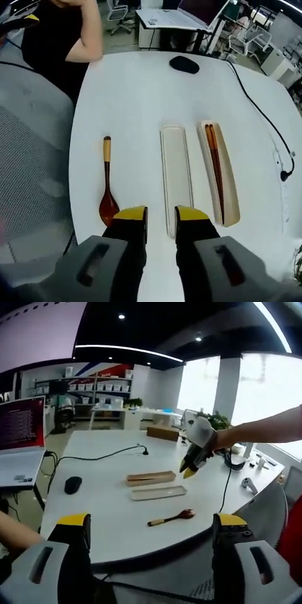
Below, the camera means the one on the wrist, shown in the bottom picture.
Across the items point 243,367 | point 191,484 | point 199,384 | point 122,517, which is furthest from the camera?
point 199,384

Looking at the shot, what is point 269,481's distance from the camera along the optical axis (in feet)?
2.315

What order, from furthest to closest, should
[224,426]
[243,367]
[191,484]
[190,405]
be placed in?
1. [190,405]
2. [243,367]
3. [224,426]
4. [191,484]

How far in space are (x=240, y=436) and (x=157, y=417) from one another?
3700 mm

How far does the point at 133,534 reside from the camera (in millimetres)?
334

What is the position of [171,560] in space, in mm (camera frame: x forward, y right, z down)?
(279, 54, 303)

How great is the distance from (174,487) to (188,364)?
16.197ft

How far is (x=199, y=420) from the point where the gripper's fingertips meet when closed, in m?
0.286

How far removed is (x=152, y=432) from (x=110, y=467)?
68.5cm

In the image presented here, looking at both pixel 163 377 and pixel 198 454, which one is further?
pixel 163 377

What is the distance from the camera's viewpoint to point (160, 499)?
1.623 feet

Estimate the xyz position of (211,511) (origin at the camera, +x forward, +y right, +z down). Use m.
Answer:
(0.448, 0.237, 0.230)

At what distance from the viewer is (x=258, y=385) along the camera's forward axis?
1.756 m

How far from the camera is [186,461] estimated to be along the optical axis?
1.419 ft

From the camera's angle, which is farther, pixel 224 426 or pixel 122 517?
pixel 224 426

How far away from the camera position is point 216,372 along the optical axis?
282.7 centimetres

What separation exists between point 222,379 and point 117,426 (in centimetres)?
341.3

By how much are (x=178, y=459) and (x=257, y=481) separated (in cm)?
60.0

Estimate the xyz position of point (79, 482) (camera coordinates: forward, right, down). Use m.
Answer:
(0.489, -0.300, 0.123)

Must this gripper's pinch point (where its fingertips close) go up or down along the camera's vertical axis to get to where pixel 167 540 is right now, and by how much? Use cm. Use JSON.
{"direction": "down", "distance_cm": 20.4}

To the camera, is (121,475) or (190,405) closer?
(121,475)

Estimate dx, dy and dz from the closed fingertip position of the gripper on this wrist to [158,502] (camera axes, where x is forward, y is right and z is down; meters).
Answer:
(0.353, 0.023, 0.135)

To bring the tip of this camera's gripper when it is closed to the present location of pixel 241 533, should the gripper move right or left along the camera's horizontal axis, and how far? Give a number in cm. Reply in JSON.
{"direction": "right", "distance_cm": 6.0}

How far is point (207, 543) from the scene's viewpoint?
0.331 metres

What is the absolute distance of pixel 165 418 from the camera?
367.1cm

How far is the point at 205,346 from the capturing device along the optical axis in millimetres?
2622

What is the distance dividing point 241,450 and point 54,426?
16.516 ft
